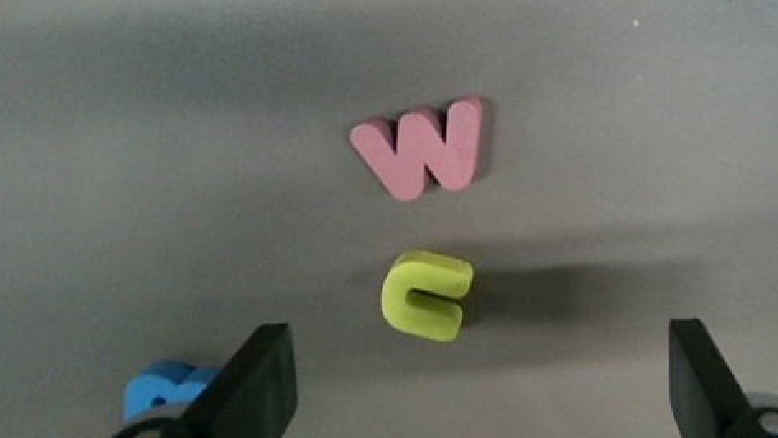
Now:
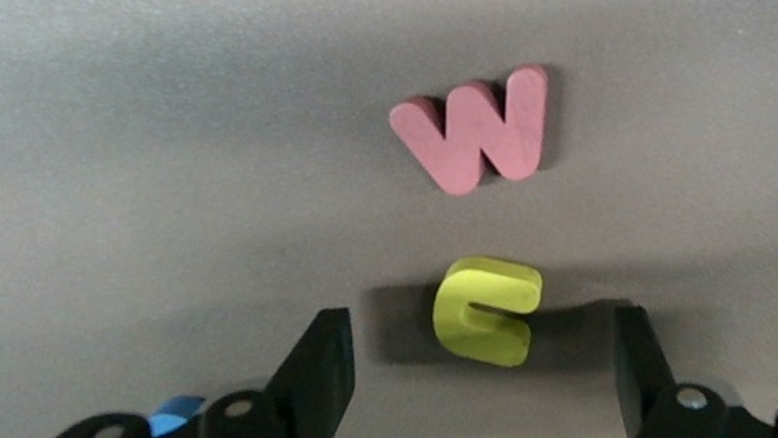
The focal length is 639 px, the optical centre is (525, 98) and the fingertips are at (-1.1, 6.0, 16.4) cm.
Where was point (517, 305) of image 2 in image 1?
[451, 292]
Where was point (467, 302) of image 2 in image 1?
[410, 288]
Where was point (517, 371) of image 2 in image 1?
[450, 343]
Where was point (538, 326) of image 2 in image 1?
[469, 305]
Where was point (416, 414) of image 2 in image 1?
[364, 378]
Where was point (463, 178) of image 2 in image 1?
[409, 187]
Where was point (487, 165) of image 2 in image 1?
[430, 177]
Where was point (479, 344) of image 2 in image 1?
[418, 323]
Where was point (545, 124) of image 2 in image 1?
[479, 146]
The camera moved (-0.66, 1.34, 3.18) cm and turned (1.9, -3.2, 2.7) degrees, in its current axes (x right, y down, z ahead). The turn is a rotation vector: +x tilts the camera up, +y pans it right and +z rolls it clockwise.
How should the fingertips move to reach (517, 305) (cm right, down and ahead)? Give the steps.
In image 1: (451, 292)
Lens distortion: small
Without the rotation = (451, 292) rotated by (-1.9, 3.2, -2.7) degrees = (496, 317)
Shift in x = 496 - 517 = -21 px
Pixels from centre = 496 - 525 = -29 px
Depth = (focal length × move right - pixels from centre × move ahead) / shift = (639 × (-0.66) - (-29) × 3.18) / (-21) = (-421.74 - (-92.22)) / (-21) = -329.52 / (-21) = 15.7 cm
Right of the camera = (x - centre x) × depth / focal length = (517 - 525) × 15.7 / 639 = -0.2 cm
Down from the camera = (y - centre y) × depth / focal length = (305 - 98) × 15.7 / 639 = 5.1 cm
From the fingertips = (right, down, depth) - fingertips = (-0.2, 5.1, 15.7) - (-1.1, 6.0, 16.4) = (0.9, -0.9, -0.7) cm
Between the fingers? yes
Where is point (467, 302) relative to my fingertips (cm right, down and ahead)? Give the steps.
In image 1: (410, 288)
Lens distortion: small, but the parallax is too slight for a reliable depth
Depth ≈ 15.1 cm
Right of the camera = (x - centre x) × depth / focal length = (467 - 525) × 15.1 / 639 = -1.4 cm
Down from the camera = (y - centre y) × depth / focal length = (302 - 98) × 15.1 / 639 = 4.8 cm
From the fingertips = (right, down, depth) - fingertips = (-1.4, 4.8, 15.1) - (-1.1, 6.0, 16.4) = (-0.3, -1.2, -1.3) cm
Between the fingers? maybe
